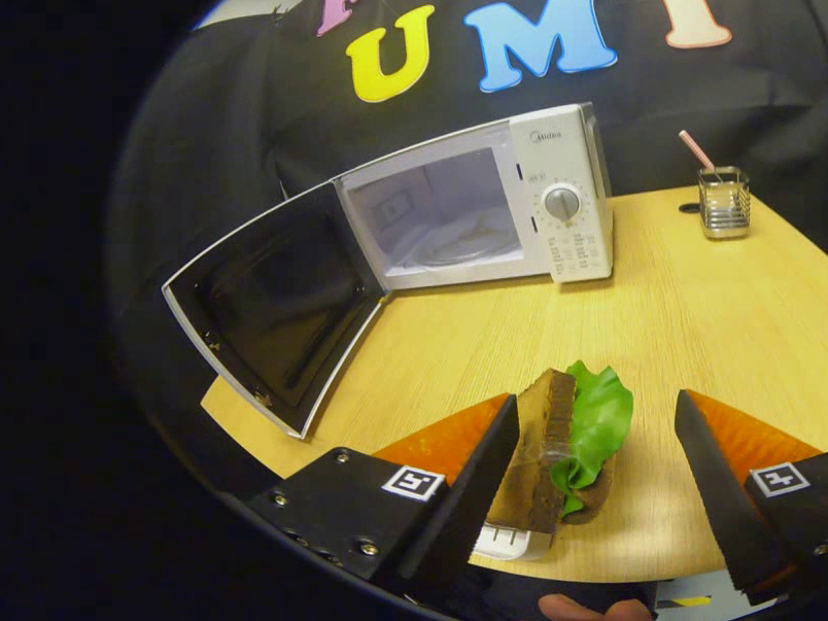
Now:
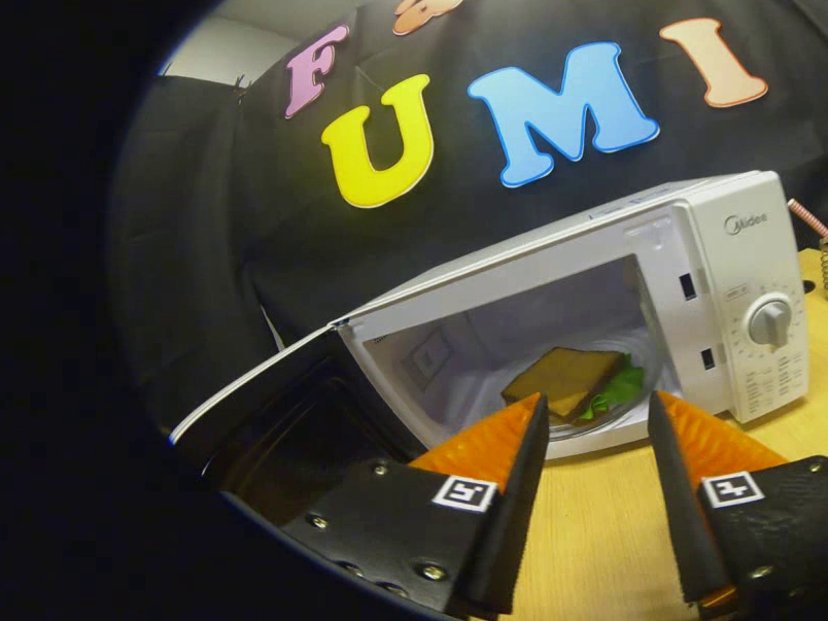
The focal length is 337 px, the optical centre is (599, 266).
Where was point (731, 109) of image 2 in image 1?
[689, 51]
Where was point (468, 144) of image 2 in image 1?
[458, 59]
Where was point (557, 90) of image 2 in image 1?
[535, 21]
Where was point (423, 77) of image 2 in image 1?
[430, 7]
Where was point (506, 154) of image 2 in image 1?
[486, 68]
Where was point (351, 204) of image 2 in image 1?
[362, 99]
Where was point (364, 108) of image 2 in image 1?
[381, 29]
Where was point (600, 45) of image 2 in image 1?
out of view
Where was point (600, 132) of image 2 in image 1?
[565, 56]
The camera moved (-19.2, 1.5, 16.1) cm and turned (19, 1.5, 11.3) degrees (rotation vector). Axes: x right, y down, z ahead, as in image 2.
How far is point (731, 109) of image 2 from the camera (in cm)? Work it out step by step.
Same point in image 1: (689, 51)
Lens distortion: too large to triangulate
Estimated depth: about 61.6 cm
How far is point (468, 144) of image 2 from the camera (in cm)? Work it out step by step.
Same point in image 1: (458, 59)
Lens distortion: too large to triangulate
Estimated depth: about 63.0 cm
